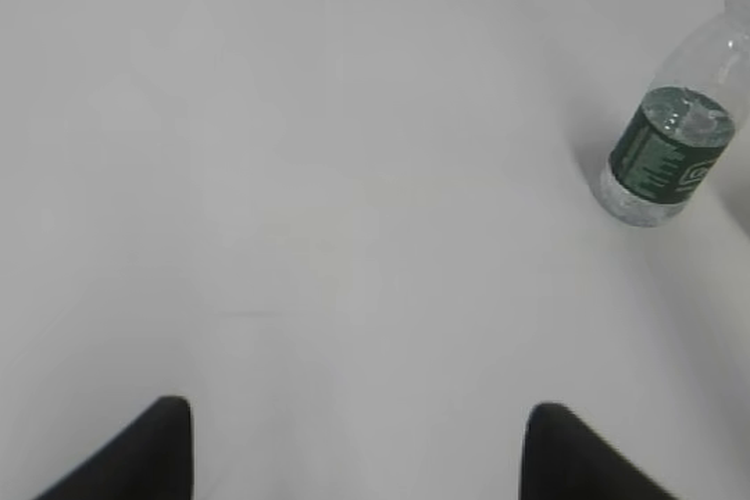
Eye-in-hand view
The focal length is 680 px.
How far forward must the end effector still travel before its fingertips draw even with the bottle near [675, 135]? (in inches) 12.0 in.
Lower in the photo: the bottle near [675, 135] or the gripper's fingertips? The gripper's fingertips.
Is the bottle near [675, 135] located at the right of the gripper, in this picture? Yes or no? Yes.
